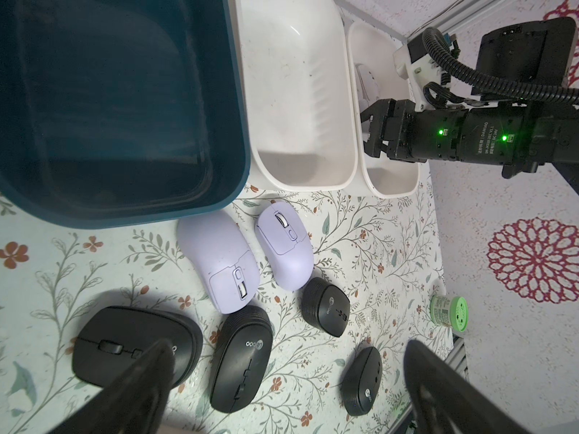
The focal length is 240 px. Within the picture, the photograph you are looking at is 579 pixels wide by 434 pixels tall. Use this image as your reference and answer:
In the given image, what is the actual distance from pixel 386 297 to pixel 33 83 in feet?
1.719

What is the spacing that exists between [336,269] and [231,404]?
0.213 m

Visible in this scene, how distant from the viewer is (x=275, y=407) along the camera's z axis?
0.300m

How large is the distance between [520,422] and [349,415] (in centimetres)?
53.8

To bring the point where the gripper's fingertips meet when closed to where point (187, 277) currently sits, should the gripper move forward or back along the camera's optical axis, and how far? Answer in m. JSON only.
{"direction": "forward", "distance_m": 0.154}

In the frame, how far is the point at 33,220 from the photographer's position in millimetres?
187

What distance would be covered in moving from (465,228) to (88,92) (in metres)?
0.762

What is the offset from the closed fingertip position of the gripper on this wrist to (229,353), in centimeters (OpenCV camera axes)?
(-6.1, 7.8, 14.8)

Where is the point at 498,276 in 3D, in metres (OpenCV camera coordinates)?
(0.505, 0.135, 0.578)

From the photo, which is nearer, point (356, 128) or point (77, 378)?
point (77, 378)

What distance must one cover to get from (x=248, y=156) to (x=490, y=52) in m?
0.253

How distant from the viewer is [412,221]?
21.07 inches

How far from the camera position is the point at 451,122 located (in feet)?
0.890

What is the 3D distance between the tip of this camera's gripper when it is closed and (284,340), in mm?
241

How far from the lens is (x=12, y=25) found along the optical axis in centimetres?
18.6

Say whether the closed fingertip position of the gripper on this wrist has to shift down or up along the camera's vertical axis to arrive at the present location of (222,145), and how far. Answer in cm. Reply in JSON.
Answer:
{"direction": "up", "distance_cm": 11.8}

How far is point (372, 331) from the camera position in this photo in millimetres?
423

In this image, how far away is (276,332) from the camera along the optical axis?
1.011 feet

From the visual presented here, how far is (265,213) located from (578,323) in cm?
68.2

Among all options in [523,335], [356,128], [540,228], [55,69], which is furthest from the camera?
[523,335]

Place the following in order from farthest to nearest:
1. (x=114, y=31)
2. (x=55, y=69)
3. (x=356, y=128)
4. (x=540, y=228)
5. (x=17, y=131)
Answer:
(x=540, y=228) → (x=356, y=128) → (x=114, y=31) → (x=55, y=69) → (x=17, y=131)

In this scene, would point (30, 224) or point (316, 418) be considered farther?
point (316, 418)

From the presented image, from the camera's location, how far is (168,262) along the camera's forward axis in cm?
24.1

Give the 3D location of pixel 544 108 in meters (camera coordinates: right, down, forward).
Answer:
(0.228, -0.091, 0.213)

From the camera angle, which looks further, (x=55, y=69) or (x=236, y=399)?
(x=236, y=399)

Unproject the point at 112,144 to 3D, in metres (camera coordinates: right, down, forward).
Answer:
(-0.160, -0.062, 0.221)

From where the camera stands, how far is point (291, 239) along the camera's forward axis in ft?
0.951
